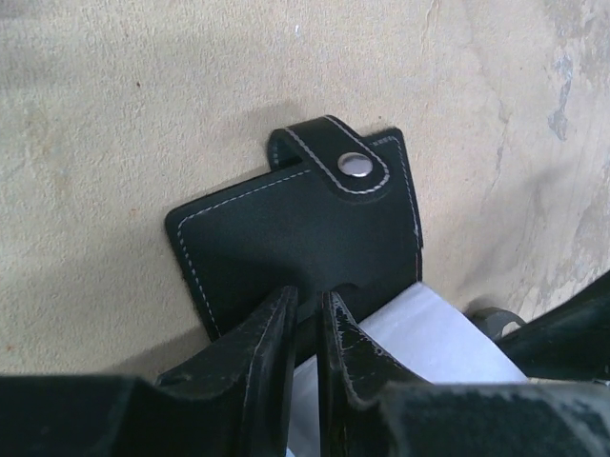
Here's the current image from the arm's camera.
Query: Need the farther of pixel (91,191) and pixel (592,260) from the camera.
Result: Pixel (592,260).
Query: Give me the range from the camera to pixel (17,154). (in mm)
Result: 104 millimeters.
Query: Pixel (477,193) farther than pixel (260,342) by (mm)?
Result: 133 millimeters.
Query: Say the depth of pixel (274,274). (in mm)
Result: 147 millimeters.
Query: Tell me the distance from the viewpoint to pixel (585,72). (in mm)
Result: 295 millimeters.
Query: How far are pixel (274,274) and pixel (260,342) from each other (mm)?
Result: 54 millimeters.
